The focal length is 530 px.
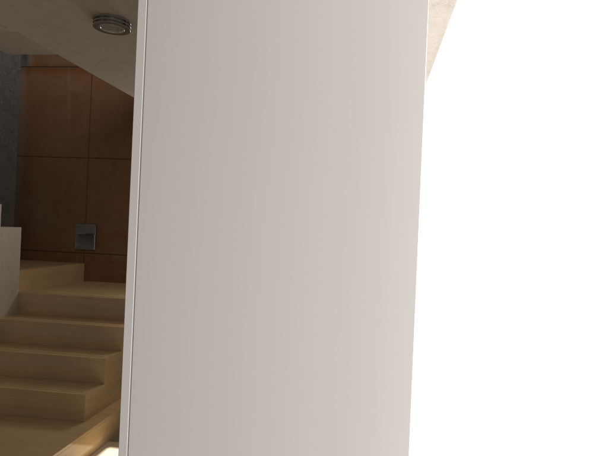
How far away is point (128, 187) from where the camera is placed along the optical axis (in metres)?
5.32

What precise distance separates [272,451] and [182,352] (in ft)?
0.89

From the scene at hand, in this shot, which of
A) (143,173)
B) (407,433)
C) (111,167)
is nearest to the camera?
(407,433)

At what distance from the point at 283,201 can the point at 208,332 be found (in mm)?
312

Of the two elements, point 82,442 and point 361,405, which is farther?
point 82,442

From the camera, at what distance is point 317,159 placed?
106cm

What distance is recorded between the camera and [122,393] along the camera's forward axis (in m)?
1.11

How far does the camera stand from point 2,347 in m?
3.97

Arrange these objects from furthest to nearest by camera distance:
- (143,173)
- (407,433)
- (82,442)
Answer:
(82,442)
(143,173)
(407,433)

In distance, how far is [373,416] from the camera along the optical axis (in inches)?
41.0

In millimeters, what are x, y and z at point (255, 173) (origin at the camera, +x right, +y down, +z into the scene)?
(-100, -111, 1076)

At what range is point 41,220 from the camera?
214 inches

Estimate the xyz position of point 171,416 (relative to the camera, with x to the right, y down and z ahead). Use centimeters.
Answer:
(-28, 39, 109)

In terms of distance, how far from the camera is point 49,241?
543 cm

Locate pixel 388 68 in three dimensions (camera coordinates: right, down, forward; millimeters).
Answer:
(168, -316, 1043)

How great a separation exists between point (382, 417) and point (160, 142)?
2.36 feet

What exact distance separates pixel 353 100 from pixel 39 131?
5291 mm

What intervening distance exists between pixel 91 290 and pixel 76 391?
1275mm

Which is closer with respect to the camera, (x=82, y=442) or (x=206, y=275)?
(x=206, y=275)

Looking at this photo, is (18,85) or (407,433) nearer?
(407,433)

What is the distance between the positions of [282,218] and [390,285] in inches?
9.9

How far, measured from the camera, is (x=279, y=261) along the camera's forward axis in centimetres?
107

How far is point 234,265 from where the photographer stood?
1.08 metres
